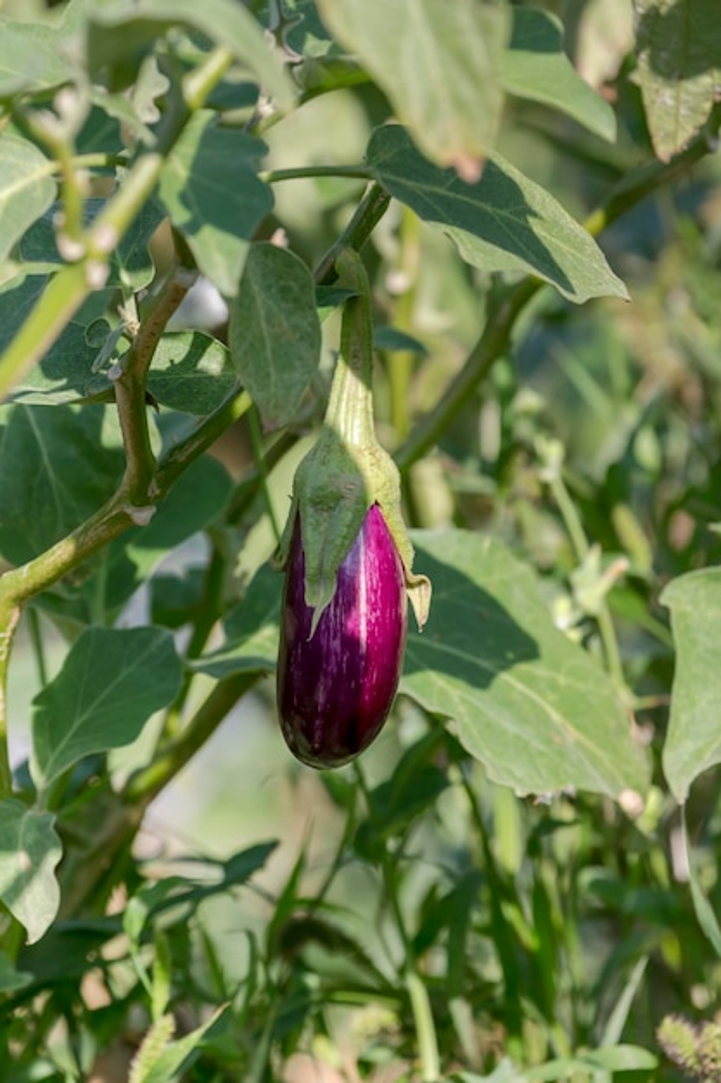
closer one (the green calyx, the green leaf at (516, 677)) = green calyx
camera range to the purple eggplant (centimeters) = 97
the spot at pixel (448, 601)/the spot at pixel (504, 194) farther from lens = spot at pixel (448, 601)
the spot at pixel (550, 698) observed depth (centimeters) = 120
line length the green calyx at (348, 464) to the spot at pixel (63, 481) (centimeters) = 31
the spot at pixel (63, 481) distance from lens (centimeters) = 126
